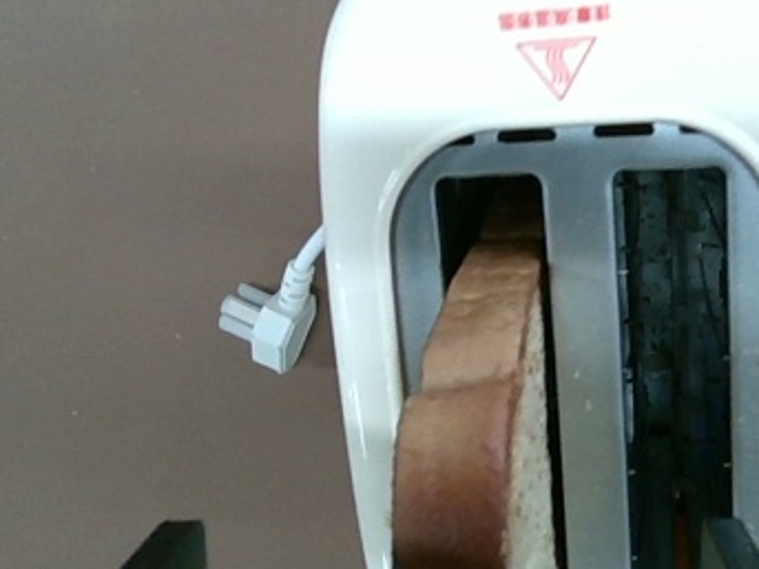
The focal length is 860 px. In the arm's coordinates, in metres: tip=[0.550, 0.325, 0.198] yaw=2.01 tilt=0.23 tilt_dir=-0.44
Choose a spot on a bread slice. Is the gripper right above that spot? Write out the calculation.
Bread slice: at (474, 554)
Going straight down, the gripper lands at: (455, 539)
Offset right in the picture ≈ 0.009 m
Offset up in the picture ≈ 0.015 m
Picture right, in the arm's axes = (cos(yaw), sin(yaw)) = (cos(2.01), sin(2.01)) = (-0.425, 0.905)
Picture up, in the arm's axes = (-sin(yaw), cos(yaw)) = (-0.905, -0.425)
Move = offset right × picture right + offset up × picture up = 0.009 × (-0.425, 0.905) + 0.015 × (-0.905, -0.425) = (-0.017, 0.002) m
New position = tip + move = (0.550, 0.325) + (-0.017, 0.002) = (0.533, 0.327) m
Length of the move = √((-0.017)² + 0.002²) = 0.017 m
Lined up (within 0.02 m)? 0.017 < 0.02, so yes
